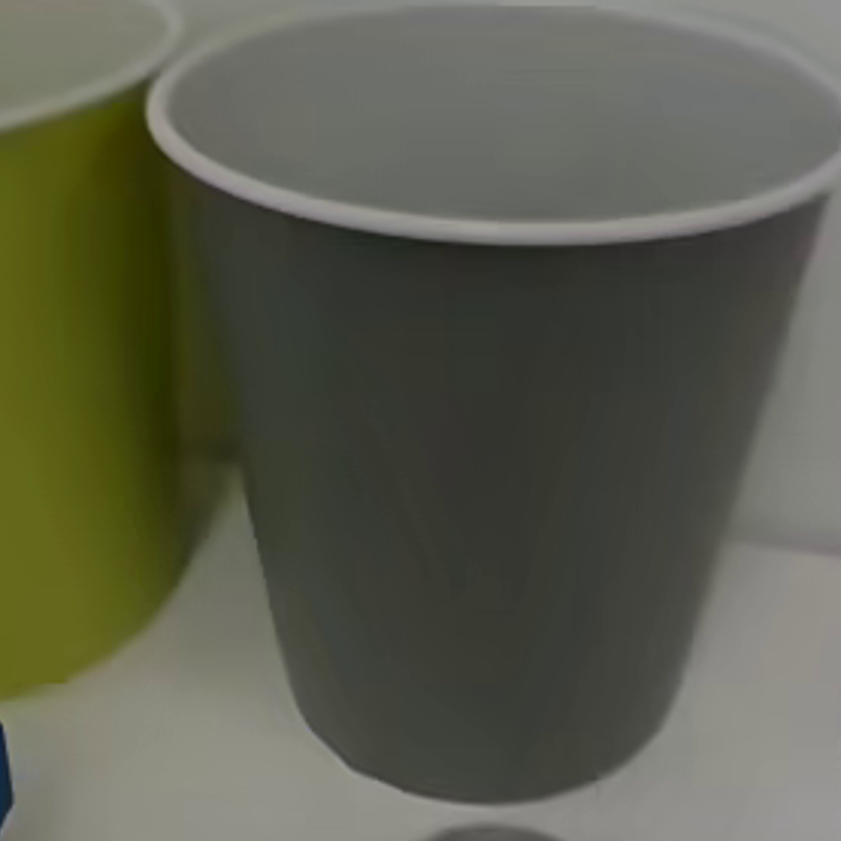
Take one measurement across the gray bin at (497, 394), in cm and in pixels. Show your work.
True span ≈ 28.4 cm
Opposite edges: (503, 7), (503, 803)
Span in the image = 803 - 7 = 796 px
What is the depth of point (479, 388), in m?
0.300
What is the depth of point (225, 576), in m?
0.512
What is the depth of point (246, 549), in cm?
52.8
